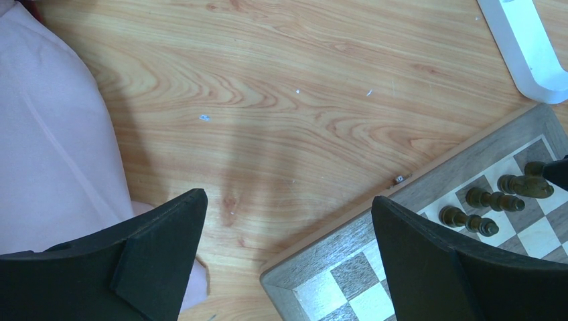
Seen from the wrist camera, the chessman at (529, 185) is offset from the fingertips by 18 centimetres right.
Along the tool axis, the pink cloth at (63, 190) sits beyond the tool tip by 2 centimetres.
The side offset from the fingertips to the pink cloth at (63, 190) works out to 15 centimetres left.
